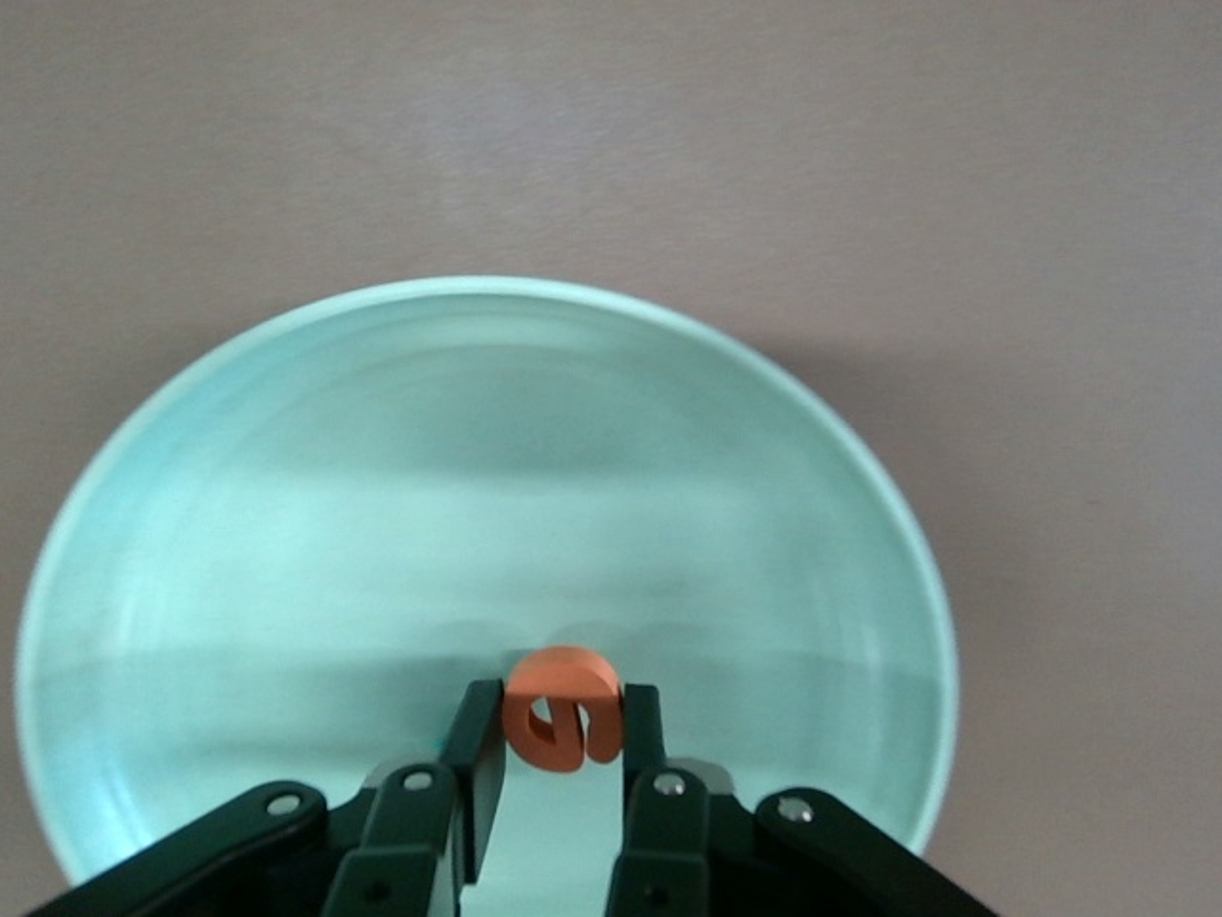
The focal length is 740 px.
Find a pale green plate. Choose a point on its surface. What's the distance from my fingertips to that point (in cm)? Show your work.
Where the fingertips would meet: at (567, 730), depth ~ 16.4 cm
Pale green plate: at (422, 482), depth ~ 16.5 cm
Forward = object depth - fingertip depth = 16.5 - 16.4 = 0.1 cm
Right of the fingertips ~ -3.2 cm
Down from the fingertips ~ -5.5 cm
Straight-line distance = sqrt(forward**2 + right**2 + down**2) = sqrt(0.1**2 + (-3.2)**2 + (-5.5)**2) = 6.4 cm
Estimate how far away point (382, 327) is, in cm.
14.5
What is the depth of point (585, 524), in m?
0.17
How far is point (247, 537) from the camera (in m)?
0.17
